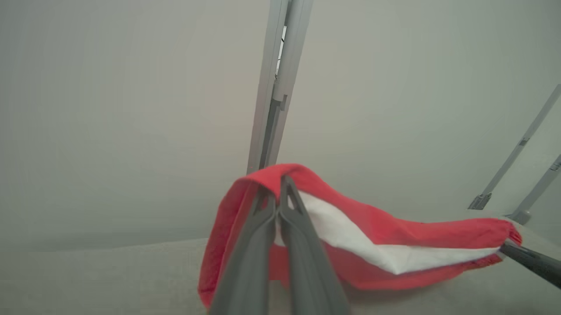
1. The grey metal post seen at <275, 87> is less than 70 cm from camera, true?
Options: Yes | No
Yes
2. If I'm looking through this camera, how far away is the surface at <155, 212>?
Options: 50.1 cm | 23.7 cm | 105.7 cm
50.1 cm
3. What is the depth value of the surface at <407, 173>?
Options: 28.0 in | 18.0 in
28.0 in
